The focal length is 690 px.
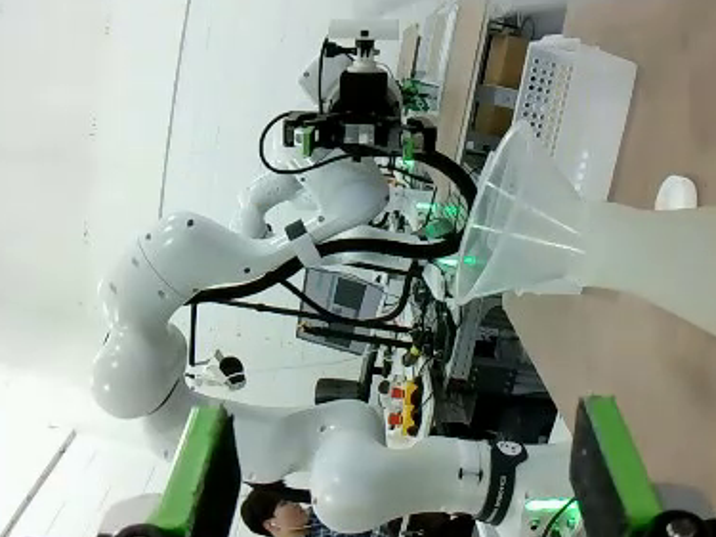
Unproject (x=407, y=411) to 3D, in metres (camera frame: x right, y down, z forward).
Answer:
(0.160, 0.467, 2.214)

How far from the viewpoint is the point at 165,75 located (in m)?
4.443

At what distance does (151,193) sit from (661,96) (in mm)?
4478

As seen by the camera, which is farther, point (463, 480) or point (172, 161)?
point (172, 161)

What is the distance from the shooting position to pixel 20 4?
4.200 metres

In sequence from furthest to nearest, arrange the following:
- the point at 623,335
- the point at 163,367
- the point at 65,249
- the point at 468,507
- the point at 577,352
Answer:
the point at 65,249
the point at 468,507
the point at 163,367
the point at 577,352
the point at 623,335

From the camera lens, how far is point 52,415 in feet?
12.941

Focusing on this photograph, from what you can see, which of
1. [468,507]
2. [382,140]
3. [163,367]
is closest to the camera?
[382,140]

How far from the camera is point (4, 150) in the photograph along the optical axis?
179.02 inches

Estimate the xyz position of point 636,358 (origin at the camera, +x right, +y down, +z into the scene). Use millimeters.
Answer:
(257, 85, 600)

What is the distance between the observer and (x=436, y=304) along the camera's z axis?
223.1cm

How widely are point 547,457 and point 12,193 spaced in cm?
473.2

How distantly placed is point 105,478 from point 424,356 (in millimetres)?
2179

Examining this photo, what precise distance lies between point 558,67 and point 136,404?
697 millimetres

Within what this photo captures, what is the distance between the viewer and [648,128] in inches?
25.25

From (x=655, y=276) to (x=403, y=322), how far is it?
2.302 m

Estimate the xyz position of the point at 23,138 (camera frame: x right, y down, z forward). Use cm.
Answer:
(-241.9, -92.0, 453.0)

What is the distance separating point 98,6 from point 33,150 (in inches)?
44.60

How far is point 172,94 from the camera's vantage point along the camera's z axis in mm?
4483

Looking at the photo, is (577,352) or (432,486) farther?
(432,486)

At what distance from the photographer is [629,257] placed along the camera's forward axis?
33.5cm

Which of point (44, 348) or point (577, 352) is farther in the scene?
point (44, 348)

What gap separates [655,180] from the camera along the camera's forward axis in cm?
61.5
